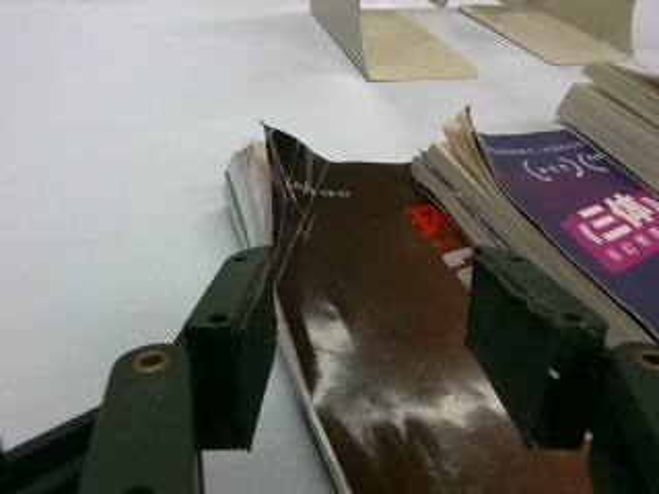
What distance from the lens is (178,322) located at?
0.141m

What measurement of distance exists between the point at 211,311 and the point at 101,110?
0.199 metres

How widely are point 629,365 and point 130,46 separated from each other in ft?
1.038

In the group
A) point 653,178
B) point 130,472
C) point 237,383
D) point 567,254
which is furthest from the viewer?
point 653,178

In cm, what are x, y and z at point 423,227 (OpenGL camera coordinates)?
(3.7, 0.8, -17.5)

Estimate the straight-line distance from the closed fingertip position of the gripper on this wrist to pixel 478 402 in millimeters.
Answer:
48

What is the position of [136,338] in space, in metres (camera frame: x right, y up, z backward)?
(-0.058, -0.028, -0.136)

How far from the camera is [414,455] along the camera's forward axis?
0.112 metres

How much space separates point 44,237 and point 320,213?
0.328 ft

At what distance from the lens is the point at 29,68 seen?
0.829ft

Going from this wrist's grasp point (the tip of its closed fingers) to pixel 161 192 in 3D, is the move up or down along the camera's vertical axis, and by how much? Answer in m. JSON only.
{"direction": "up", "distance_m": 0.030}

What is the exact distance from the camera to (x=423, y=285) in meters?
0.154

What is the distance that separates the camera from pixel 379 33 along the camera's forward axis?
341 mm

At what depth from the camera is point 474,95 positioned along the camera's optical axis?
27.9cm

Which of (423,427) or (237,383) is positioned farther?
(423,427)

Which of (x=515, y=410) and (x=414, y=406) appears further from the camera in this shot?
(x=414, y=406)

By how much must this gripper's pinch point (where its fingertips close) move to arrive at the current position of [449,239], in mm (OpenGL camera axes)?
(35, 10, -57)

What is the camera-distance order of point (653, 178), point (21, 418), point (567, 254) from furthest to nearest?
point (653, 178)
point (567, 254)
point (21, 418)

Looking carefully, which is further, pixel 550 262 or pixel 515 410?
pixel 550 262

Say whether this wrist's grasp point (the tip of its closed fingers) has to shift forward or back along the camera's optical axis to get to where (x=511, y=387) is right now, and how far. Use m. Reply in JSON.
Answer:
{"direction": "back", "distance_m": 0.033}

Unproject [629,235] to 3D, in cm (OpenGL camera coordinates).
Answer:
(10.6, 0.4, -15.4)

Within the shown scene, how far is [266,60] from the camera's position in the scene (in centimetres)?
28.8

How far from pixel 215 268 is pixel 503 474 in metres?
0.108

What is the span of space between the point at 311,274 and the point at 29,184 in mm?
125

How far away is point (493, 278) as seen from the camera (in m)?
0.088

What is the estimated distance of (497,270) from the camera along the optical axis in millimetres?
88

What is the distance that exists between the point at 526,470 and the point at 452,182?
103 millimetres
